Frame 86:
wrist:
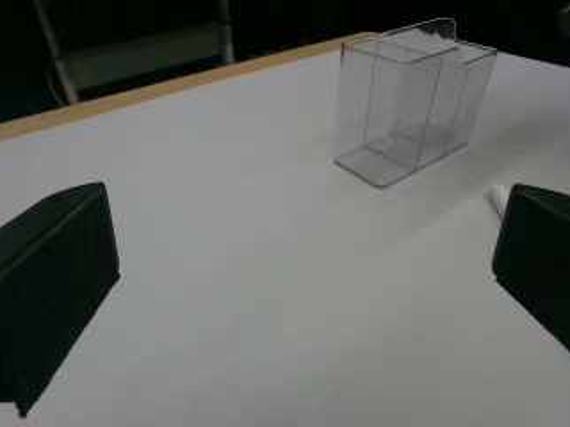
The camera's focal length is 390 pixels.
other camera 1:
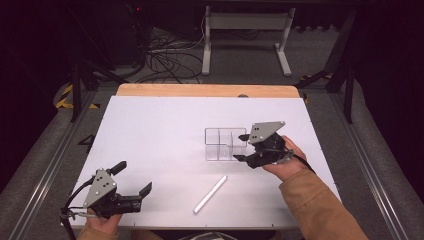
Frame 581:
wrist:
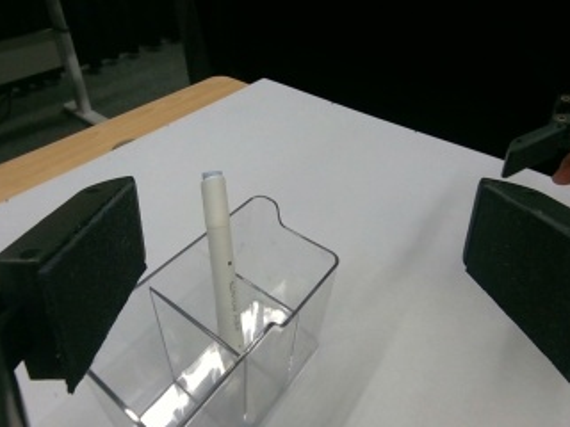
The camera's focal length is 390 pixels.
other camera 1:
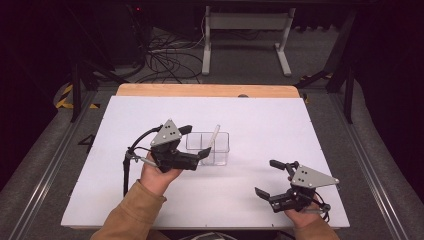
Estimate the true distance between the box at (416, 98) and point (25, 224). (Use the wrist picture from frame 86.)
It's about 0.276 m.
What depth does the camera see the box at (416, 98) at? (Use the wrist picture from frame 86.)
I'd estimate 0.287 m.
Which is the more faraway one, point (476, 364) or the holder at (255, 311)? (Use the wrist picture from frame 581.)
Point (476, 364) is further.
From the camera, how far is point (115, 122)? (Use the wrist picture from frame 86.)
Roughly 0.434 m.
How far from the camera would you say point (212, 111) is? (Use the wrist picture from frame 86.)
Around 0.449 m.
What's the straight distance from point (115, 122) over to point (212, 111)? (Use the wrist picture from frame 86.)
Around 0.111 m.
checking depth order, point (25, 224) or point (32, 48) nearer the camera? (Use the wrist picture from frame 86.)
I'd say point (25, 224).
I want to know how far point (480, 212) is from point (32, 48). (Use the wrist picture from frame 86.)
Estimated: 1.798 m.
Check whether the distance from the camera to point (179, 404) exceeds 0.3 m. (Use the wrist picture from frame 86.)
Nope.
